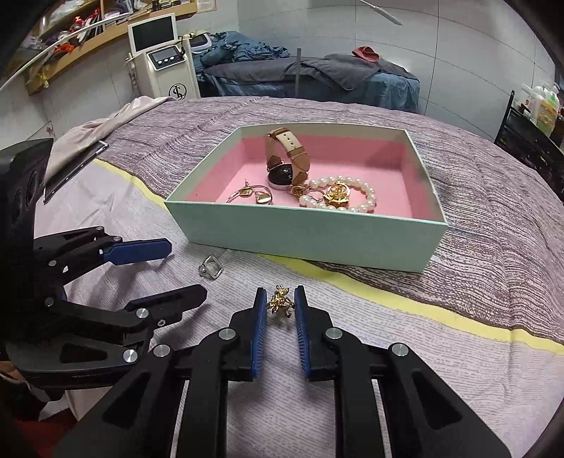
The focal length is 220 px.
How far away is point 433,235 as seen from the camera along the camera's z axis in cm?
10.3

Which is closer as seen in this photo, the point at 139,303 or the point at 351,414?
the point at 351,414

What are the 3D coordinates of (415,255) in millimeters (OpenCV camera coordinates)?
(86, 12, 120)

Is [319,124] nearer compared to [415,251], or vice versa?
[415,251]

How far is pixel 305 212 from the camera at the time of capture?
120 millimetres

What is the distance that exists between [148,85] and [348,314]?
5.163ft

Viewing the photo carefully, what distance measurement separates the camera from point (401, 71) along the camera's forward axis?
2.302 feet

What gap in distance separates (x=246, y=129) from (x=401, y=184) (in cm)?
19.0

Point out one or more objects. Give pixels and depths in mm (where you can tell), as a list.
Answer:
- tablet (73, 169)
- treatment bed (310, 81): 705 mm
- white machine (165, 67)
- small gold ornament (280, 301): 124 mm

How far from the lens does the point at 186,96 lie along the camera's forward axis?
44.93 inches

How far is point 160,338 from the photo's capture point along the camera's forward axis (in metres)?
0.12

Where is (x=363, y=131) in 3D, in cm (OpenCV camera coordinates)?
(8.8, -11.5, 20.2)

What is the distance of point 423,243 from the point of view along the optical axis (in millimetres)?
110

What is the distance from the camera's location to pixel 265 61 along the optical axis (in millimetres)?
1147

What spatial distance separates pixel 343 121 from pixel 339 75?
549mm

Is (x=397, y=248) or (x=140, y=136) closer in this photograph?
(x=397, y=248)

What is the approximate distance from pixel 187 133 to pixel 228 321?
346 mm

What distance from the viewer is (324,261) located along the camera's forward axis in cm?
15.1
